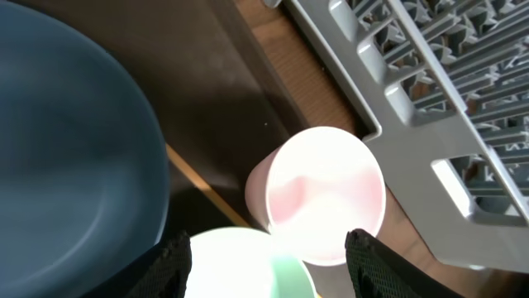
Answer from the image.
Query: Please find the distance between the dishwasher rack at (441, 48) and the gripper's fingertips. Round it. Answer in a sentence.
Result: The straight-line distance between the gripper tips and the dishwasher rack is 31 cm.
